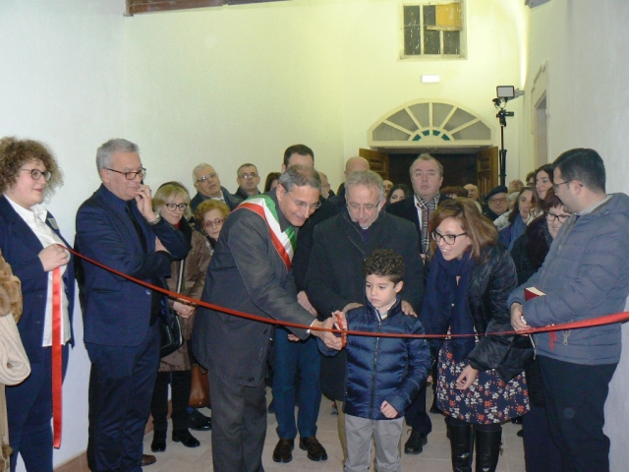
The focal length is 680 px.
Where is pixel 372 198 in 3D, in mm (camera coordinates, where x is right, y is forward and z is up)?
(291, 3410, 189)

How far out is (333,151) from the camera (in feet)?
36.8

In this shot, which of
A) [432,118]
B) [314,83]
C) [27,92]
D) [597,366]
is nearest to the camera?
[597,366]

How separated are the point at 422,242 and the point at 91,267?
7.41 feet

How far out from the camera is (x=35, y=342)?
288 cm

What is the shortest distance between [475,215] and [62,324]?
1.90 meters

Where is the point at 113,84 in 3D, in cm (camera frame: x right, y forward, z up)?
(-127, 431, 96)

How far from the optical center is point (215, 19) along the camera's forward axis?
6.24m

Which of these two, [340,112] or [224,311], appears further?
[340,112]

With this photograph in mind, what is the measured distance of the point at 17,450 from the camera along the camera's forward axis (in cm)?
284

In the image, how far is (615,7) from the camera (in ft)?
11.2

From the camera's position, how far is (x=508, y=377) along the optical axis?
3.01 meters

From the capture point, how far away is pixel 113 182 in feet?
10.7

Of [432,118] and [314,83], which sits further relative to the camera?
[432,118]

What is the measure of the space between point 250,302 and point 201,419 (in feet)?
6.23

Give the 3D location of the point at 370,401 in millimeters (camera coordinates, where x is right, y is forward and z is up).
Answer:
(240, 2955, -715)

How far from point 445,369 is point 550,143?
4.13m

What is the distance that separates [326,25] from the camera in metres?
10.7

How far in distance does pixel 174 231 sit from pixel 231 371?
34.8 inches

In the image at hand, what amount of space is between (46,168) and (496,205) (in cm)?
508

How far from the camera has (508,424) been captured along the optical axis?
184 inches

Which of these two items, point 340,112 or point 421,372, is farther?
point 340,112

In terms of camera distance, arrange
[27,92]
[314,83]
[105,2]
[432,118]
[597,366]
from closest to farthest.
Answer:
1. [597,366]
2. [27,92]
3. [105,2]
4. [314,83]
5. [432,118]
